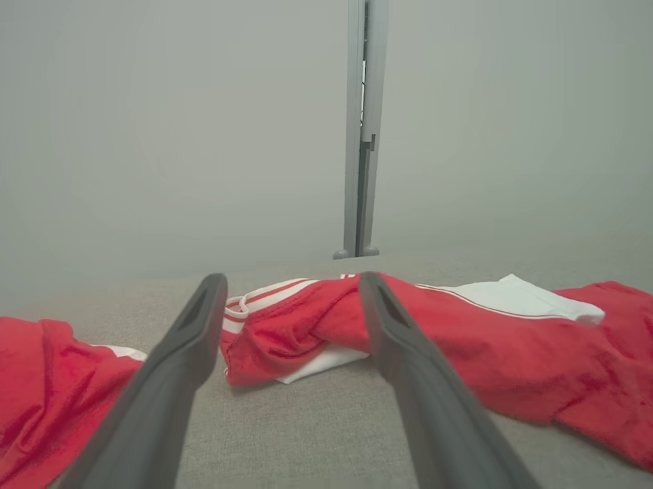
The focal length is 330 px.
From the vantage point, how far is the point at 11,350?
0.685ft

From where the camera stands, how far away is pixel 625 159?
2.753ft

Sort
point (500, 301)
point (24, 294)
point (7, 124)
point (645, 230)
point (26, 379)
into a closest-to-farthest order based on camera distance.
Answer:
1. point (26, 379)
2. point (500, 301)
3. point (7, 124)
4. point (24, 294)
5. point (645, 230)

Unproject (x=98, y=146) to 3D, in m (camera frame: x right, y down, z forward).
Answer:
(-0.435, -0.189, 0.604)

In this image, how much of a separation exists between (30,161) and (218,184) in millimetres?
357

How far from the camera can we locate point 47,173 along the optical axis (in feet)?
1.97

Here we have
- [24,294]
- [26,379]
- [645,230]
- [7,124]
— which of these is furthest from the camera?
[645,230]

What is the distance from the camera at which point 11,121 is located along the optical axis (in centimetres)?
55.6

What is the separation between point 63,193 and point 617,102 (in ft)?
3.96

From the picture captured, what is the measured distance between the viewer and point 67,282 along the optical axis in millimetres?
690

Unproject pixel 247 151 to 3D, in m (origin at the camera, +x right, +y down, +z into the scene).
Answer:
(-0.158, -0.187, 0.670)

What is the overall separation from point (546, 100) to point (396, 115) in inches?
13.18

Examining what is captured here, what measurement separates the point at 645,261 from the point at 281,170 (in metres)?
0.60

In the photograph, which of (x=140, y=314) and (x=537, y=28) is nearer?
(x=140, y=314)

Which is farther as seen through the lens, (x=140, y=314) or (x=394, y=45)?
(x=394, y=45)

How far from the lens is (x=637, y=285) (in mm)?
398

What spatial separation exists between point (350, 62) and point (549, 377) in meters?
0.62

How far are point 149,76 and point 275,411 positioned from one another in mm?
620

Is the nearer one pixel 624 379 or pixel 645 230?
pixel 624 379

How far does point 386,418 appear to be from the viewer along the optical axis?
0.23m

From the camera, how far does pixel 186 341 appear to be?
74mm

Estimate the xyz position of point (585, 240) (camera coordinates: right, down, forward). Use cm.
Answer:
(40.7, -0.7, 54.7)

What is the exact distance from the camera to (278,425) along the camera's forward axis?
22.0 centimetres
